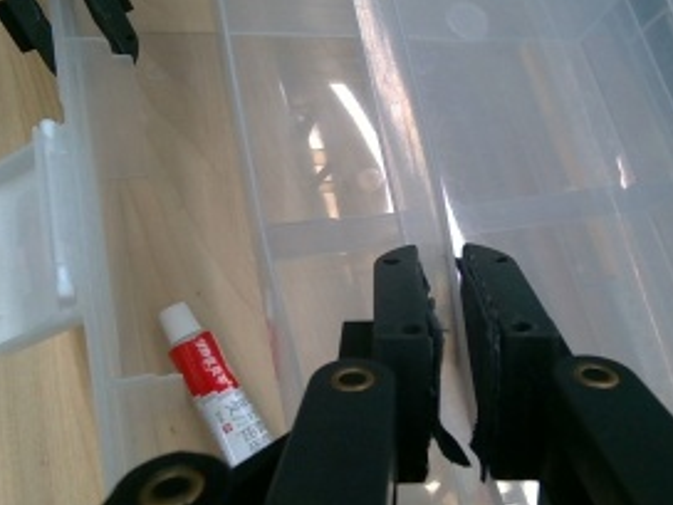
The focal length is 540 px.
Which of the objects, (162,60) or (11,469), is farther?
(162,60)

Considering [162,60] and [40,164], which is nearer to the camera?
[40,164]

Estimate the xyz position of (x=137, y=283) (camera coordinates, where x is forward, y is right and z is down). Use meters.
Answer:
(0.271, -0.095, 0.015)

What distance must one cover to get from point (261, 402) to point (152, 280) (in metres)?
0.079

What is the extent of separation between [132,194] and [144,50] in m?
0.091

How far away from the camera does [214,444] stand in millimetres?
253

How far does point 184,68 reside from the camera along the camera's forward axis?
0.320 m

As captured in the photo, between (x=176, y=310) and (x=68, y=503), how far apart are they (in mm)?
89

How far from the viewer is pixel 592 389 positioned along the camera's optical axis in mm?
65

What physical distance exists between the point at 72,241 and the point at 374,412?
15.0cm

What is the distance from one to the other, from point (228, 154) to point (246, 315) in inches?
3.62

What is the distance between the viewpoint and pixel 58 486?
0.235m

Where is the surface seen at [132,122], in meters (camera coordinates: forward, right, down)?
(0.301, -0.108, -0.070)

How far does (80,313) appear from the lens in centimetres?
18.2

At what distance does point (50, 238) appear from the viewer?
0.613 ft

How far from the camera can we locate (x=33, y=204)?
0.687 feet

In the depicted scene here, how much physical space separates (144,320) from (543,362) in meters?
0.226

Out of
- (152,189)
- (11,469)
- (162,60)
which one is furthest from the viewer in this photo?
(162,60)

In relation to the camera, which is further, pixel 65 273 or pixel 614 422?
pixel 65 273

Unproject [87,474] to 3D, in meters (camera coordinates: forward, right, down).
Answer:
(0.239, -0.104, 0.094)

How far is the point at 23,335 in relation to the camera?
205mm

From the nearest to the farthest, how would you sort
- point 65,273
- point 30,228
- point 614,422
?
point 614,422 → point 65,273 → point 30,228

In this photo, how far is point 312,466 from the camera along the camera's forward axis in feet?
0.187
